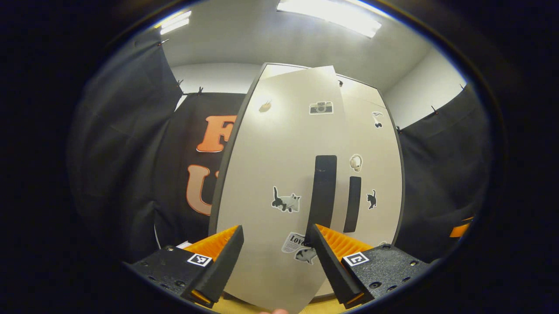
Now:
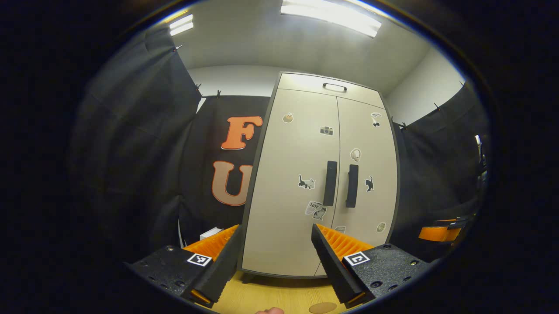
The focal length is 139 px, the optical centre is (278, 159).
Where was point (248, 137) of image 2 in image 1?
[226, 138]
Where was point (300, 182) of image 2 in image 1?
[281, 199]
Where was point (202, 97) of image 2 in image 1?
[183, 94]
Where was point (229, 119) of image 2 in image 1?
[207, 118]
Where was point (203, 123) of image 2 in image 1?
[180, 122]
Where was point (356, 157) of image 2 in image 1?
[356, 165]
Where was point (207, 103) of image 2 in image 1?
[187, 100]
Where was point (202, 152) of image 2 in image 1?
[178, 155]
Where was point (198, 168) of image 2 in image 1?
[173, 171]
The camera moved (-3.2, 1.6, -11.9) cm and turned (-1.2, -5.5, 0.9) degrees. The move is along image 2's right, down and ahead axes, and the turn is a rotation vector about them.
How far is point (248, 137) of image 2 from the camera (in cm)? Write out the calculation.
Match in image 1: (226, 138)
Lens distortion: small
Corrected for the turn = (226, 138) rotated by (1.2, 5.5, -0.9) degrees = (240, 136)
Disparity in x = 240 - 248 = -8 px, too small to triangulate
Depth ≈ 101.4 cm
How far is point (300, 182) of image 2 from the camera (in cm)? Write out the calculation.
Match in image 1: (281, 199)
Lens distortion: too large to triangulate
Depth ≈ 42.1 cm
